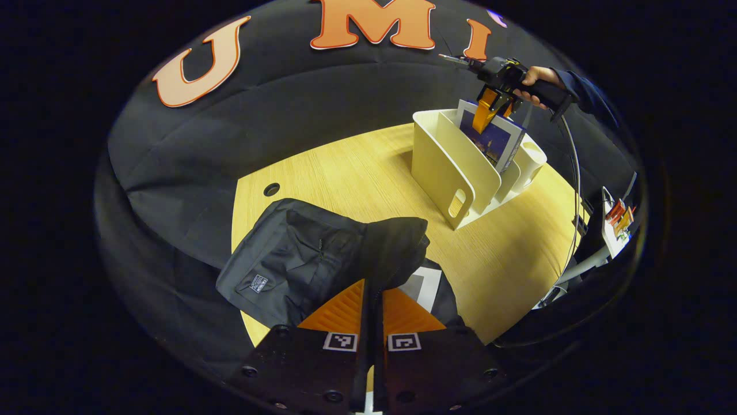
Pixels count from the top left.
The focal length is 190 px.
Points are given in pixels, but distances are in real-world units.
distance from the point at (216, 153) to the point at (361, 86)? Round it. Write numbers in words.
Fifty-three centimetres

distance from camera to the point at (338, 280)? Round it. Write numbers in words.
Twenty-nine centimetres

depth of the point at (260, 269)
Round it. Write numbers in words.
Thirty centimetres

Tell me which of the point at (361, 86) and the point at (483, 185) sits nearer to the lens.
The point at (483, 185)

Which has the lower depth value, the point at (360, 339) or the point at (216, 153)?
The point at (360, 339)

